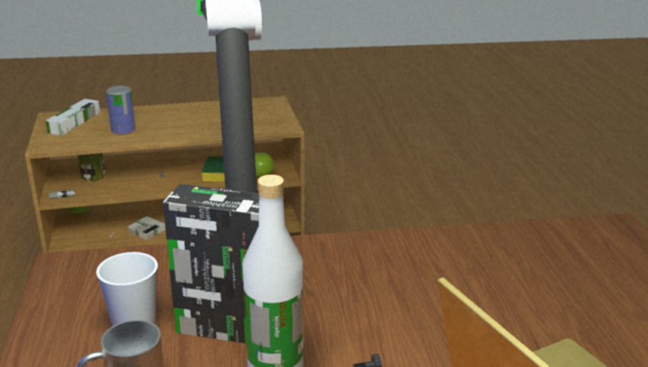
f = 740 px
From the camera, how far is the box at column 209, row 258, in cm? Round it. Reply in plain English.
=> Roughly 103 cm.
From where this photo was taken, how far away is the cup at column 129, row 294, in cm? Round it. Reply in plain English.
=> Close to 103 cm.
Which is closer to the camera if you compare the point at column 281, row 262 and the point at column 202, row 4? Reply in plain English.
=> The point at column 281, row 262 sits closer.
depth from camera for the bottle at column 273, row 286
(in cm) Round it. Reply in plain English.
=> About 91 cm.
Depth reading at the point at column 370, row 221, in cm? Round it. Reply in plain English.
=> It's roughly 319 cm from the lens.
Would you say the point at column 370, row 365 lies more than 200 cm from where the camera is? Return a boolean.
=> false
